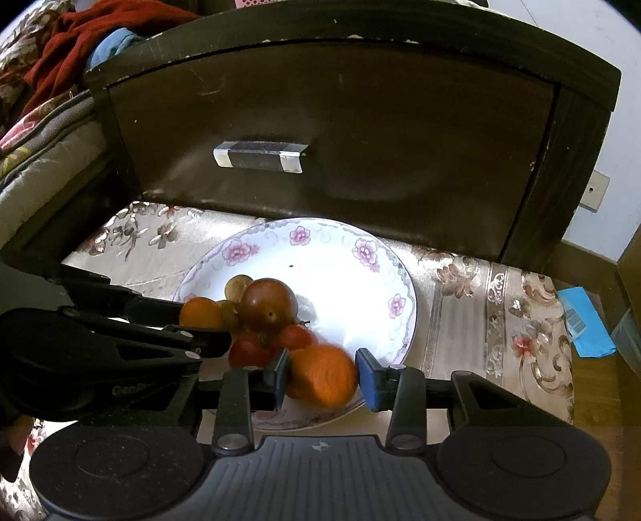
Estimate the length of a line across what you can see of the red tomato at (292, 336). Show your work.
True size ≈ 2.7 cm
Edge pixels: (272, 342), (312, 332)
Size in the image = √((312 − 272)² + (342 − 332)²) = 41 px
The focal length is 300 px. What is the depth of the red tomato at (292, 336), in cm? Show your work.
Distance from the camera = focal length × true size / size in the image = 300 × 2.7 / 41 = 19.8 cm
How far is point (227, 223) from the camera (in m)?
0.307
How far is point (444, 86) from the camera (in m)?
0.154
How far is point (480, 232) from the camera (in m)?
0.224
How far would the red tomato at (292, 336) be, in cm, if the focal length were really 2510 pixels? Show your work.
Distance from the camera = focal length × true size / size in the image = 2510 × 2.7 / 41 = 165.3 cm
